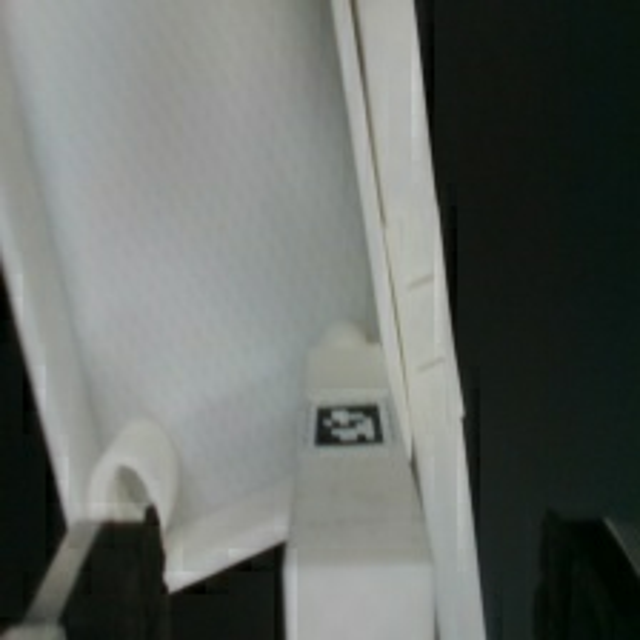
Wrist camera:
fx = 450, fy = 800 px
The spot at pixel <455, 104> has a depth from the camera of 20.3 cm.
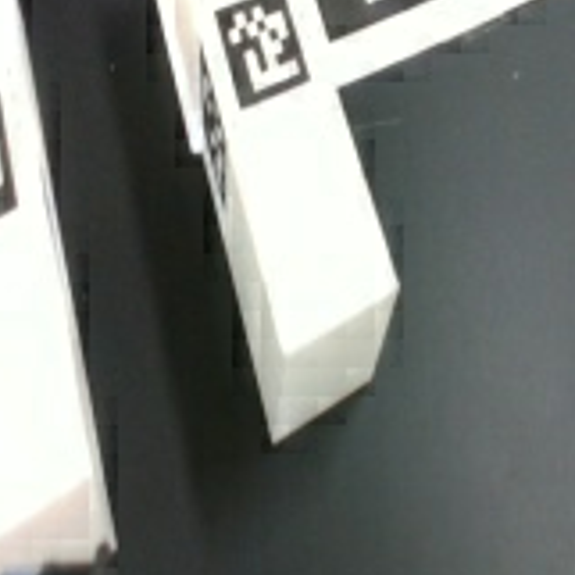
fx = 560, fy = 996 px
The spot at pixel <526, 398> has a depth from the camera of 15.9 cm.
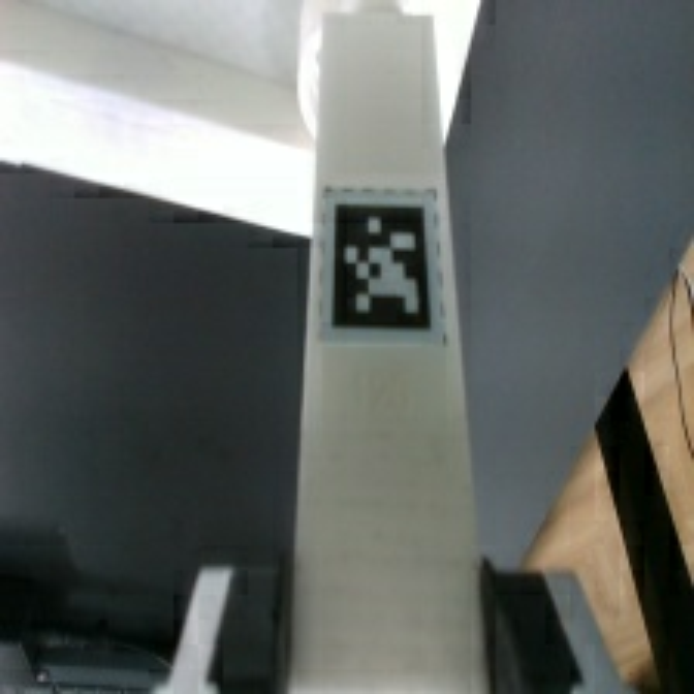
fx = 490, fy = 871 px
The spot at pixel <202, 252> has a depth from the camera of 26.4 cm.
